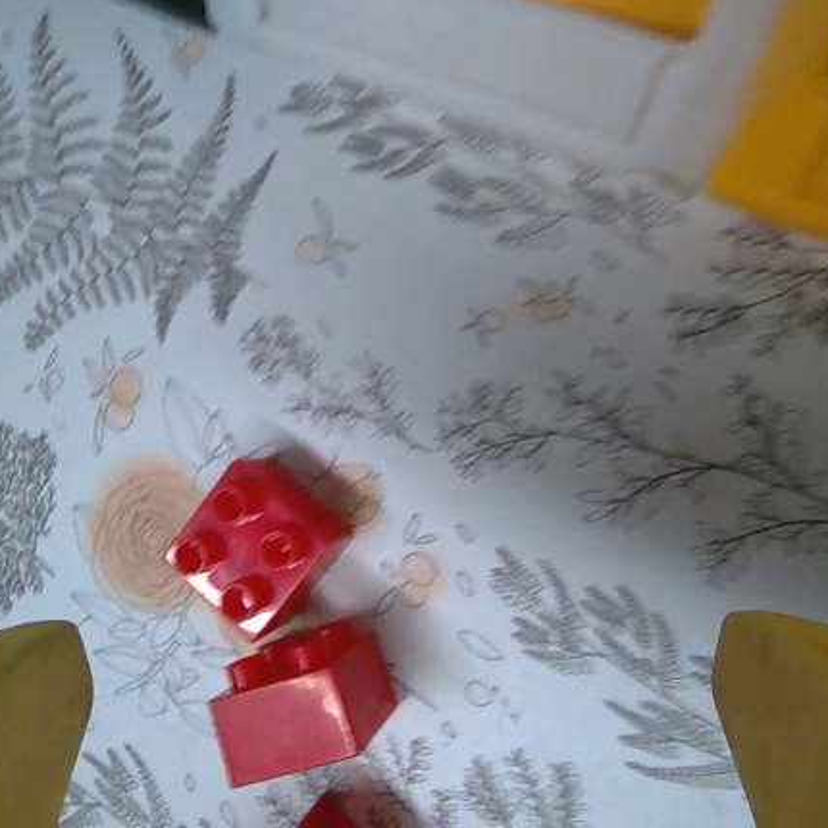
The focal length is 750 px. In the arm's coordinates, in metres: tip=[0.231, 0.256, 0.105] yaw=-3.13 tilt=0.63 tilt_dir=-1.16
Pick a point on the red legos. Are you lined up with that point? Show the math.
Red legos: at (257, 545)
Spot straight below the gripper: (504, 561)
Gap right in the image ≈ -0.054 m
Gap up in the image ≈ 0.006 m
Image right, in the arm's axes = (cos(yaw), sin(yaw)) = (cos(-3.13), sin(-3.13)) = (-1.000, -0.012)
Image up, in the arm's axes = (-sin(yaw), cos(yaw)) = (0.012, -1.000)
Move = gap right · image right + gap up · image up = -0.054 · (-1.000, -0.012) + 0.006 · (0.012, -1.000) = (0.054, -0.005) m
New position = tip + move = (0.231, 0.256) + (0.054, -0.005) = (0.285, 0.251) m
Distance to move = √(0.054² + (-0.005)²) = 0.054 m
Lined up (within 0.02 m)? 0.054 ≥ 0.02, so no
